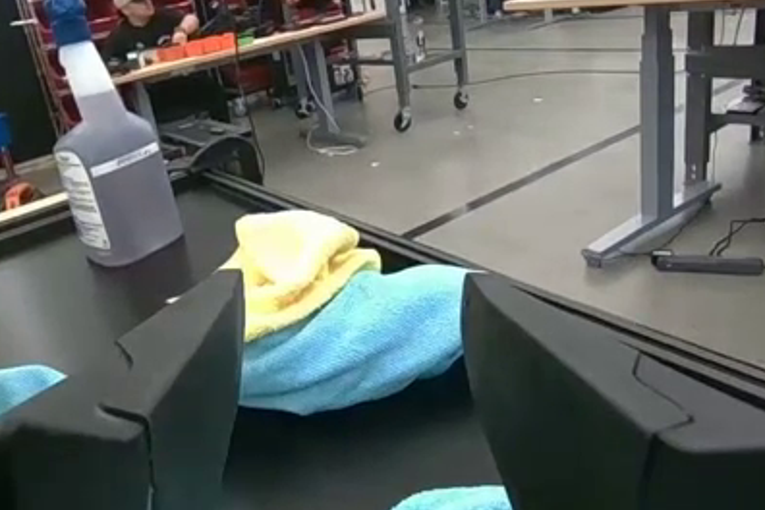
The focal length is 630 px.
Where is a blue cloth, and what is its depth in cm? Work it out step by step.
Pixel: (379, 339)
Edge pixels: (342, 290), (369, 399)
Size in pixels = √((369 - 342)² + (399 - 290)²) = 112 px
Real size ≈ 6.1 cm
Depth = focal length × real size / size in pixels = 630 × 6.1 / 112 = 34.3 cm
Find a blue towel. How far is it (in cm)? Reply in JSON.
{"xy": [464, 501], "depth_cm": 26.3}
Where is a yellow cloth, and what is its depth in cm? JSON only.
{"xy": [298, 257], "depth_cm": 37.8}
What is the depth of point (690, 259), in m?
2.030
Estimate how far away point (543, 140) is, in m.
3.381
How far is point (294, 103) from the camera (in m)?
5.140
